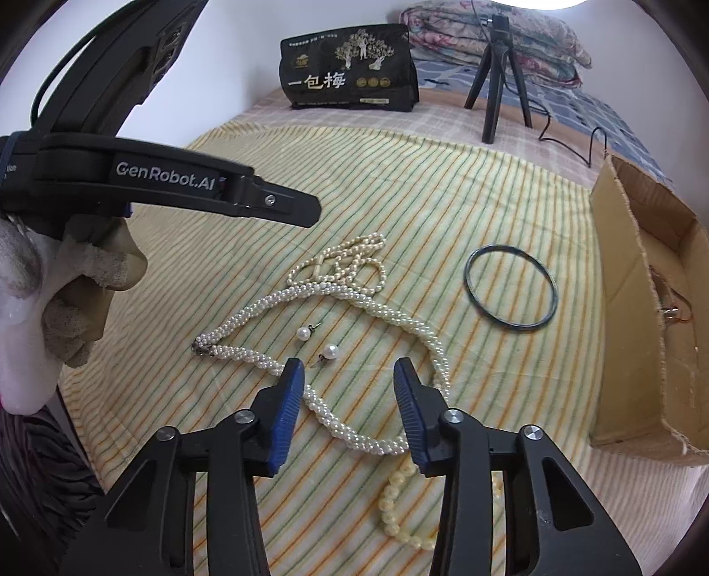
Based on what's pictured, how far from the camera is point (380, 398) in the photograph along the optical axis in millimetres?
136

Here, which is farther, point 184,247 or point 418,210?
point 184,247

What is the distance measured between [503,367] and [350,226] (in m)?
0.148

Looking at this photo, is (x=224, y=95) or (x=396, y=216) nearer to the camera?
(x=396, y=216)

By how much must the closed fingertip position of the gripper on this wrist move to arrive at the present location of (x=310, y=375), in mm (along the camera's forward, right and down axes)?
(19, -23, 9)

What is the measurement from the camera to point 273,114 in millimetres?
407

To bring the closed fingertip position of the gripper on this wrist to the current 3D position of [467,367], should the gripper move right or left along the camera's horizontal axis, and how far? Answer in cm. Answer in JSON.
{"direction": "right", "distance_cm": 6.4}

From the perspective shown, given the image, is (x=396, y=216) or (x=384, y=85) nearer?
(x=396, y=216)

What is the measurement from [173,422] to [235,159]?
0.315 meters

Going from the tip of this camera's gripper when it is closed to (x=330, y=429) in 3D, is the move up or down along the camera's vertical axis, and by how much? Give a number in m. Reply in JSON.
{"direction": "down", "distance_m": 0.032}

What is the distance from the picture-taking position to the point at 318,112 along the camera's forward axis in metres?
0.375

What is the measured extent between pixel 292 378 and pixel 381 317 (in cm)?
7.4

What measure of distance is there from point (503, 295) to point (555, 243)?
81 mm

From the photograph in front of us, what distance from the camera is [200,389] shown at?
0.500ft

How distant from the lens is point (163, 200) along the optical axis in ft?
0.213

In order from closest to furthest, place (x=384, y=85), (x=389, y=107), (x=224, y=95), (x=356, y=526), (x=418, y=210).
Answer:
(x=356, y=526)
(x=418, y=210)
(x=384, y=85)
(x=389, y=107)
(x=224, y=95)

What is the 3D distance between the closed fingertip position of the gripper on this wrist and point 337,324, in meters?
0.040

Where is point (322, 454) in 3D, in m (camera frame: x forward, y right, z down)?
(0.124, -0.014, 0.083)

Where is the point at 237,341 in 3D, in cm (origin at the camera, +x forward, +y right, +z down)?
(16.8, -7.4, 3.1)

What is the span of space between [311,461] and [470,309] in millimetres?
126

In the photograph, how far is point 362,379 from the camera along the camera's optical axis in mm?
143

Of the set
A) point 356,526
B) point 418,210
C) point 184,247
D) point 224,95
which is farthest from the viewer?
point 224,95

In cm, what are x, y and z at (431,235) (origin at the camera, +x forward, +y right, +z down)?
(19.0, 6.0, -4.3)

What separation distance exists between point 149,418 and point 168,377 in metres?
0.037

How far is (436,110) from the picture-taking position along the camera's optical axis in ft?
1.111

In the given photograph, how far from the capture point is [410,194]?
221 mm

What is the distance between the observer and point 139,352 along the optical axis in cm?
17.3
